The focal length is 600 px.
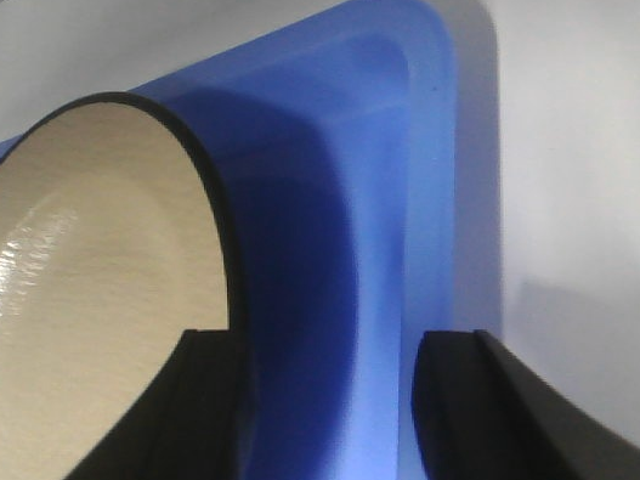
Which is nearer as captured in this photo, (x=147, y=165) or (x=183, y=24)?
(x=147, y=165)

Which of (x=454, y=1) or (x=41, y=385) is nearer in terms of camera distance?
(x=454, y=1)

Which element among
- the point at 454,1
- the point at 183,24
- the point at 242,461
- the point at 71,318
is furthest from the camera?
the point at 183,24

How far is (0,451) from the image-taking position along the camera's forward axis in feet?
0.838

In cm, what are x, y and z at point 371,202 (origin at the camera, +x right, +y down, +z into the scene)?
(1.7, -1.3, 20.3)

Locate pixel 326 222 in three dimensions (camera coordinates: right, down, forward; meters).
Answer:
(0.002, -0.006, 0.214)

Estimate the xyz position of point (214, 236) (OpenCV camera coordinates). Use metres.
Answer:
(-0.030, -0.001, 0.173)

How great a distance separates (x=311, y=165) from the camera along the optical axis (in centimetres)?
22.4

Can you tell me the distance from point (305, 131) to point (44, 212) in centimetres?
12.0

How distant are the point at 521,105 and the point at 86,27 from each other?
0.315m

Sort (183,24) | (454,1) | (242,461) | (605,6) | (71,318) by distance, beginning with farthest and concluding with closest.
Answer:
(183,24), (71,318), (454,1), (605,6), (242,461)

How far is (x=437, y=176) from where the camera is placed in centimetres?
15.1

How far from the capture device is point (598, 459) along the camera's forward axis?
0.232ft

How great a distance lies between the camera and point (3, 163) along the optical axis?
0.263 meters

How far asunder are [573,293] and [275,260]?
10.5 cm

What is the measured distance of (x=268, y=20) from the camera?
275 millimetres

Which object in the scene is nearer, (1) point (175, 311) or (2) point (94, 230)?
(1) point (175, 311)

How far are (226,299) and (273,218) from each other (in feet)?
0.239

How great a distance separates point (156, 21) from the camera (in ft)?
1.119

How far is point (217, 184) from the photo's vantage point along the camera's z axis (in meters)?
0.177

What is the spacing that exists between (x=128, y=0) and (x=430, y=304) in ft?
1.030

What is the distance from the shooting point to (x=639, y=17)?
175 millimetres

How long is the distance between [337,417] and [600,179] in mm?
109
